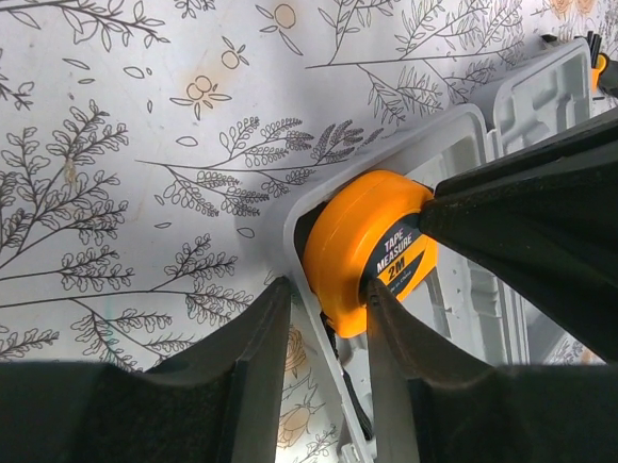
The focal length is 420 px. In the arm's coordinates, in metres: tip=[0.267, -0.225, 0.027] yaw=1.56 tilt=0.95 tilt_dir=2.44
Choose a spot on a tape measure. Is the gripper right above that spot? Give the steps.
Tape measure: at (367, 237)
Spot straight below the gripper: (326, 287)
Offset right in the picture ~ 0.002 m
Offset up in the picture ~ 0.020 m
Picture right, in the arm's axes = (cos(yaw), sin(yaw)) = (cos(1.56), sin(1.56)) = (0.011, 1.000)
Picture up, in the arm's axes = (-sin(yaw), cos(yaw)) = (-1.000, 0.011)
Move = offset right * picture right + offset up * picture up = 0.002 * (0.011, 1.000) + 0.020 * (-1.000, 0.011) = (-0.020, 0.002) m
Target = tip + move = (0.267, -0.225) + (-0.020, 0.002) = (0.247, -0.223) m
Distance to move = sqrt((-0.020)**2 + 0.002**2) = 0.02010 m
Lined up (within 0.02 m)? 0.02010 >= 0.02, so no
